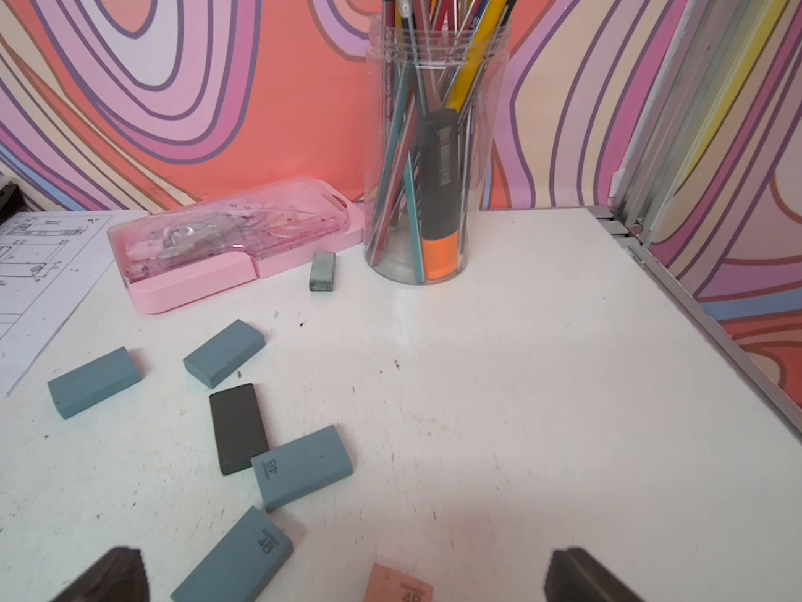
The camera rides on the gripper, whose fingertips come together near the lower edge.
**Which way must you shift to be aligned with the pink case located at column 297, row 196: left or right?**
Left, that's it.

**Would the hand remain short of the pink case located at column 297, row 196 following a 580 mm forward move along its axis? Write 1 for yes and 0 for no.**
0

